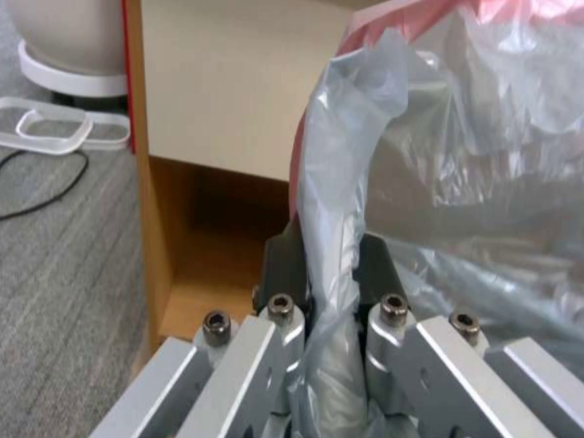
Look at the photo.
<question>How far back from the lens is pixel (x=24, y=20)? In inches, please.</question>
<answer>30.6</answer>
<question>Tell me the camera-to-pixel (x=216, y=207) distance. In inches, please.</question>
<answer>25.3</answer>
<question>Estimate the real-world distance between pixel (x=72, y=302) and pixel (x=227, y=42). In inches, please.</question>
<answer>17.6</answer>
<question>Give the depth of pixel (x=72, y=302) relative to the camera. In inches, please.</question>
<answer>20.4</answer>
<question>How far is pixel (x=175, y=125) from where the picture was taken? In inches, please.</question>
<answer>11.9</answer>
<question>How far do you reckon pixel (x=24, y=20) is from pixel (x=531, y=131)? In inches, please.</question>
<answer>41.2</answer>
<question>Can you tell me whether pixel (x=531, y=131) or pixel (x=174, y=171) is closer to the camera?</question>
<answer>pixel (x=531, y=131)</answer>
